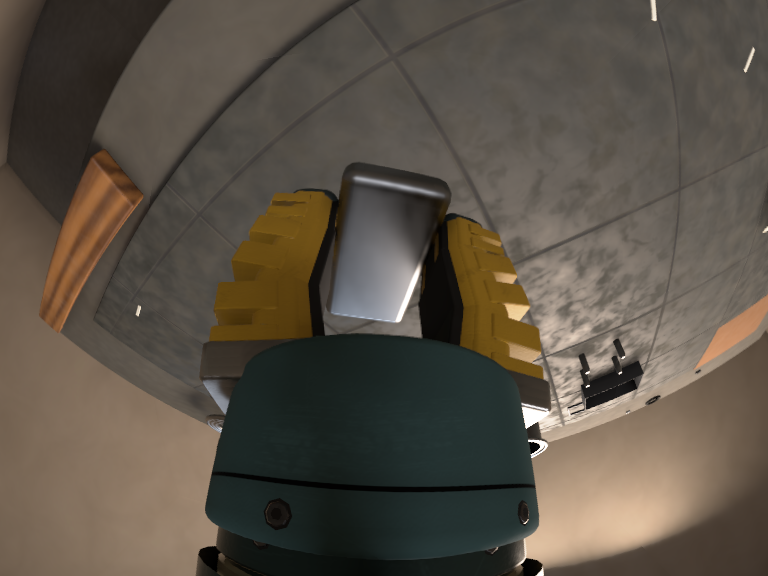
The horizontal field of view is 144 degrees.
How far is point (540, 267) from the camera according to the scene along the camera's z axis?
0.396m

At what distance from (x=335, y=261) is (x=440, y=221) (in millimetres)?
45

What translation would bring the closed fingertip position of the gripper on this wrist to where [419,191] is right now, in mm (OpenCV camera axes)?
(13, -18, -18)

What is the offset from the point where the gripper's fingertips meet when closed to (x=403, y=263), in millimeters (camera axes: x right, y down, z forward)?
(8, 5, 6)

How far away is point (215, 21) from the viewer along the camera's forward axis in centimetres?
18.2

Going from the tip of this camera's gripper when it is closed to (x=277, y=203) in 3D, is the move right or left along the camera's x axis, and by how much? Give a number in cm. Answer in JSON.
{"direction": "left", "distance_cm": 3.7}

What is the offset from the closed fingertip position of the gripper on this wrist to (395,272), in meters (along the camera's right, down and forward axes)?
(0.005, 0.008, 0.009)

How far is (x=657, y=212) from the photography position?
30.8 cm

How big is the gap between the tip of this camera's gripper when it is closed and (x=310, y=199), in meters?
0.034

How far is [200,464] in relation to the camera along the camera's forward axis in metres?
1.594

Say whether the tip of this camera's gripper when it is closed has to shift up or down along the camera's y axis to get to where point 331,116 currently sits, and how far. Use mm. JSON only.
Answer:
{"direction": "up", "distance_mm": 153}

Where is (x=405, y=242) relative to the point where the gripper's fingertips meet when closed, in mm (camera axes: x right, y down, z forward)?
(9, -3, -2)

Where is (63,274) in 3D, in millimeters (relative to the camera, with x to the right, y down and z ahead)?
(-679, -29, 390)

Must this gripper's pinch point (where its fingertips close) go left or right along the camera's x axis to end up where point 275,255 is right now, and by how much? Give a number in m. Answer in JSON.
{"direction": "left", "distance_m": 0.029}

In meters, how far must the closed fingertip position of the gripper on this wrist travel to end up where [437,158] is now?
0.220

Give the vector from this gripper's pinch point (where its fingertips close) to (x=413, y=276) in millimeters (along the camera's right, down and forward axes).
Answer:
(13, 10, 11)

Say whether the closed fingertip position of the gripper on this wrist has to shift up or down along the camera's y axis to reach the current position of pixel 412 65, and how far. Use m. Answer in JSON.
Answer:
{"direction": "up", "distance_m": 0.187}

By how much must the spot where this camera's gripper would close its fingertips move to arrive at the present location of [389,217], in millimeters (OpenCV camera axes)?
(2, -10, -10)

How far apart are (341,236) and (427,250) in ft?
0.111

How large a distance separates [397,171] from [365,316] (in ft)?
0.239
